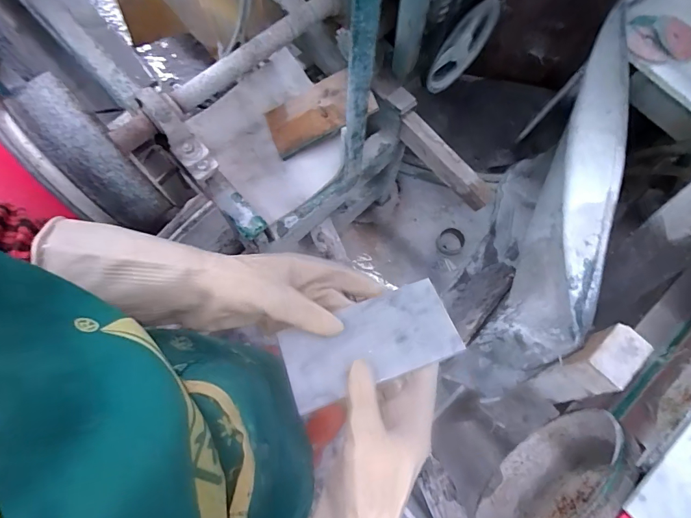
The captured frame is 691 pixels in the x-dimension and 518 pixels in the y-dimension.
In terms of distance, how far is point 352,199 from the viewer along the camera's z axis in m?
1.131

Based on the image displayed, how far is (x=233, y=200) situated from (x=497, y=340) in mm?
600

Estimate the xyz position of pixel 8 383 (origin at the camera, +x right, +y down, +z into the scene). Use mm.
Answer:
(-155, 58, 195)

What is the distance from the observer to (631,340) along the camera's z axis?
0.512 m

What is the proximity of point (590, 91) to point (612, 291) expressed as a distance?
1.360 feet

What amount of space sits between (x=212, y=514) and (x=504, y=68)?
154.0cm

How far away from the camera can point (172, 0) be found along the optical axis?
96.6 centimetres

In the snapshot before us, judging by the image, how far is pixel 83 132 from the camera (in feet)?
1.889

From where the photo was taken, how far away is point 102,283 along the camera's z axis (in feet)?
1.023

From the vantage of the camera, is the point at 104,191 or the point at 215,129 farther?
the point at 215,129

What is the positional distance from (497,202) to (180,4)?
40.64 inches

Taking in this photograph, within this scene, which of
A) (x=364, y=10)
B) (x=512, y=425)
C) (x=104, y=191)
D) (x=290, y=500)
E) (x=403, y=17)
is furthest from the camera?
(x=512, y=425)

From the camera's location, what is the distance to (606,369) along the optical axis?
1.603 ft

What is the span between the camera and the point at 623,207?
114.9 cm

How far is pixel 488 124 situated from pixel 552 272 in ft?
2.704

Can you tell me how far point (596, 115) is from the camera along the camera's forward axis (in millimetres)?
698

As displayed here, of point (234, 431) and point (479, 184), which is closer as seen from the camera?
point (234, 431)

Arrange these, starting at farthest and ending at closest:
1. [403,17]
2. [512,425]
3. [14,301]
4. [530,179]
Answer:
[530,179] > [512,425] > [403,17] > [14,301]

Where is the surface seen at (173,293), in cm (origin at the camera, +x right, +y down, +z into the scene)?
(-13.8, 2.8, 33.5)

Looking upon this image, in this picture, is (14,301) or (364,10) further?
(364,10)

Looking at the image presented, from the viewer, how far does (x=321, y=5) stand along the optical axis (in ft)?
2.582

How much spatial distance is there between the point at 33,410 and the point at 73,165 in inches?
19.42

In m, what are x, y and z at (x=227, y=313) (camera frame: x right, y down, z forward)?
(-0.099, 0.046, 0.350)
